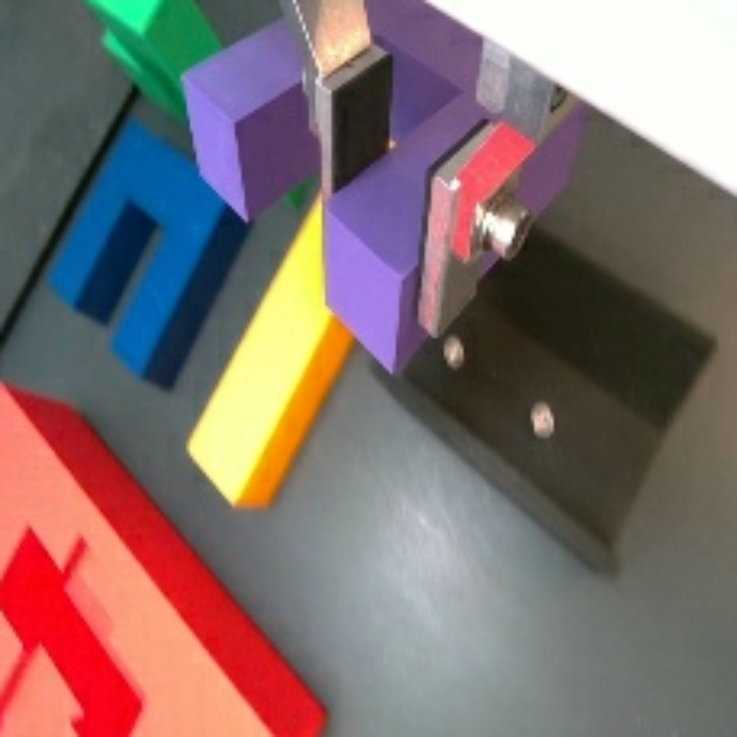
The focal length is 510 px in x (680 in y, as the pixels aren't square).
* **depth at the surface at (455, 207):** 11.4cm.
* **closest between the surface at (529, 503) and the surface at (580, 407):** The surface at (529, 503).
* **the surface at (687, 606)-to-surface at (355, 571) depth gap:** 4.4cm.
